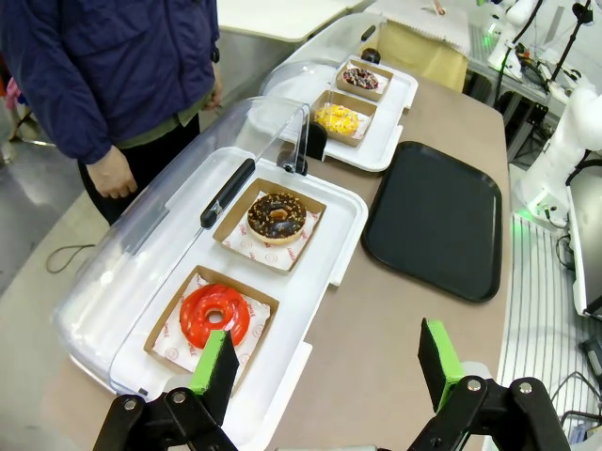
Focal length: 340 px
Comparing the point at (373, 89) with the point at (166, 269), the object at greater depth is the point at (373, 89).
The distance from the point at (422, 389) to the chocolate donut at (277, 216) is 342 mm.
Of the point at (374, 177) and the chocolate donut at (277, 216), the one farther from the camera is the point at (374, 177).
Relative to the camera, the point at (239, 385) sits at a depth of 398 mm.
Measured in 3D, the distance from the point at (374, 177) to the point at (166, 269) is 422 mm.
